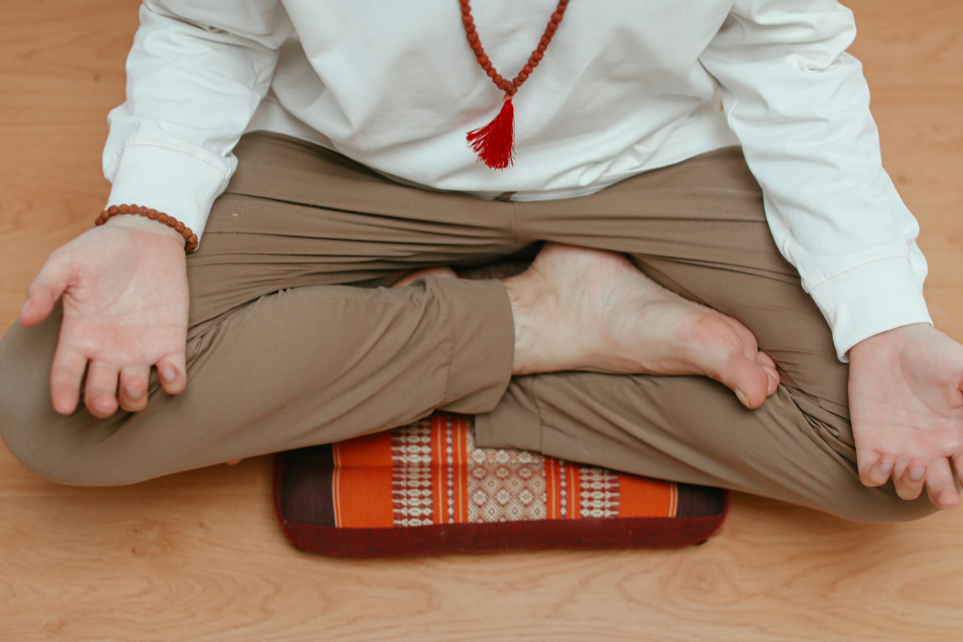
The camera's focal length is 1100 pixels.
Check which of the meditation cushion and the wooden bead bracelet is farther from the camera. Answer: the meditation cushion
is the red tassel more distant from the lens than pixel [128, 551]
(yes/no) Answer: no
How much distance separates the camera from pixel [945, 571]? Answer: approximately 94 cm
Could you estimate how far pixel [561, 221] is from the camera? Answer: approximately 87 cm
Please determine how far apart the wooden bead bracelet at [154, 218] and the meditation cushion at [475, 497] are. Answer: approximately 33 cm
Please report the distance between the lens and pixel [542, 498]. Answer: approximately 91 cm
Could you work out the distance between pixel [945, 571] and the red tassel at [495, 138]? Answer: approximately 54 cm
